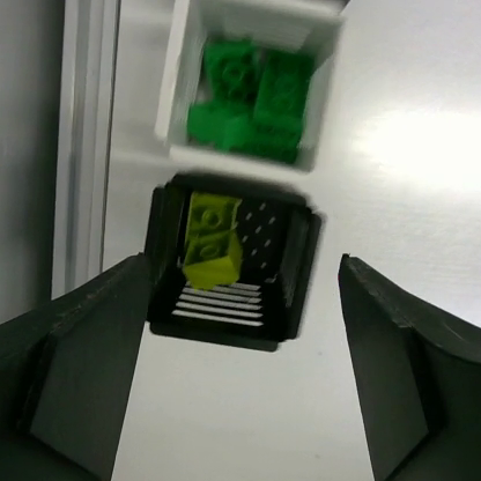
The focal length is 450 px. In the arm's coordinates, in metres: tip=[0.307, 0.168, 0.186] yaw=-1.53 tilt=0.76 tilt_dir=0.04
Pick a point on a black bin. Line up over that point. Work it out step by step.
Black bin: pixel (254, 313)
Going straight down, the gripper lands at: (253, 209)
Error right in the image: about 0.001 m
Error up in the image: about -0.055 m
Image right, in the arm's axes = (cos(yaw), sin(yaw)) = (cos(-1.53), sin(-1.53)) = (0.041, -0.999)
Image up, in the arm's axes = (-sin(yaw), cos(yaw)) = (0.999, 0.041)
Move = error right * image right + error up * image up = 0.001 * (0.041, -0.999) + (-0.055) * (0.999, 0.041) = (-0.055, -0.003) m
New position = tip + move = (0.307, 0.168) + (-0.055, -0.003) = (0.252, 0.165) m
Distance to move = sqrt((-0.055)^2 + (-0.003)^2) = 0.055 m
Already lined up (within 0.02 m)? 0.055 >= 0.02, so no
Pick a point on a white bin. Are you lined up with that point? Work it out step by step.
White bin: pixel (229, 7)
Going straight down, the gripper lands at: (253, 209)
Error right in the image: about -0.009 m
Error up in the image: about 0.111 m
Image right, in the arm's axes = (cos(yaw), sin(yaw)) = (cos(-1.53), sin(-1.53)) = (0.041, -0.999)
Image up, in the arm's axes = (-sin(yaw), cos(yaw)) = (0.999, 0.041)
Move = error right * image right + error up * image up = -0.009 * (0.041, -0.999) + 0.111 * (0.999, 0.041) = (0.111, 0.014) m
New position = tip + move = (0.307, 0.168) + (0.111, 0.014) = (0.418, 0.182) m
Distance to move = sqrt(0.111^2 + 0.014^2) = 0.112 m
Lined up (within 0.02 m)? 0.112 >= 0.02, so no
